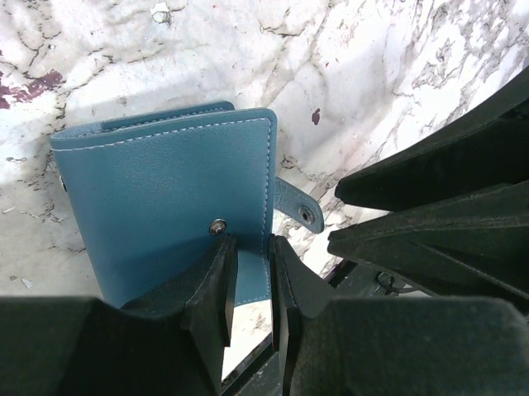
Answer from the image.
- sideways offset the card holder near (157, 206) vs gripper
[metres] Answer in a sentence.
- It's 0.034m left.
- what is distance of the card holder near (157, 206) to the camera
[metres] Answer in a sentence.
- I'd estimate 0.120m.
